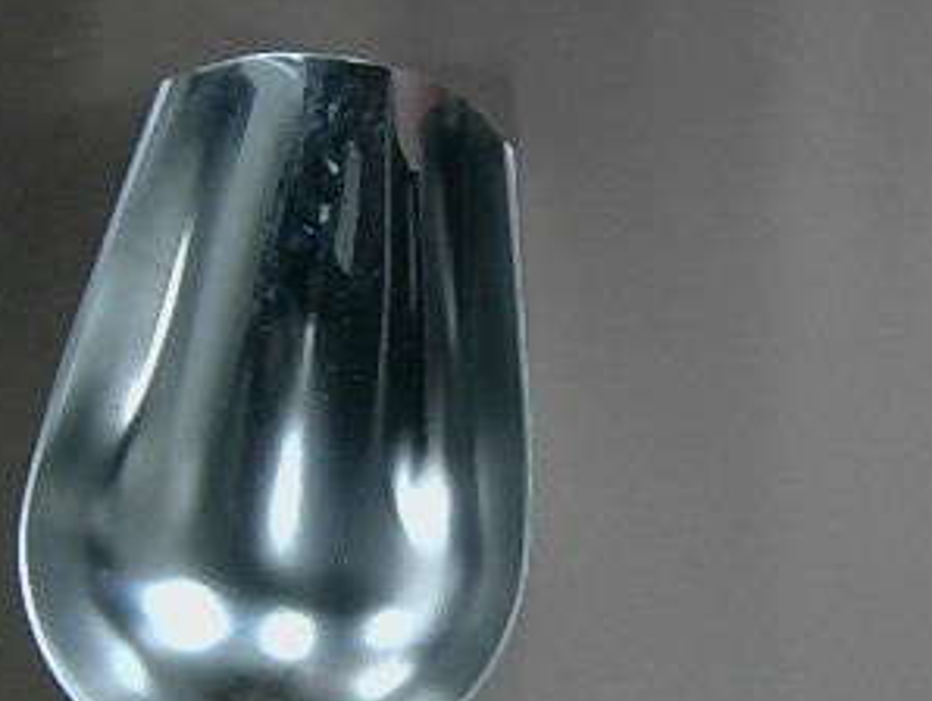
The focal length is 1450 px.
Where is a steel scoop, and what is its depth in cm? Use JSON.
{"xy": [273, 530], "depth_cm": 29.1}
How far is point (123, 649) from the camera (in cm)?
28.2
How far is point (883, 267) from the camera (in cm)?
32.3
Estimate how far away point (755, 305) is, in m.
0.322
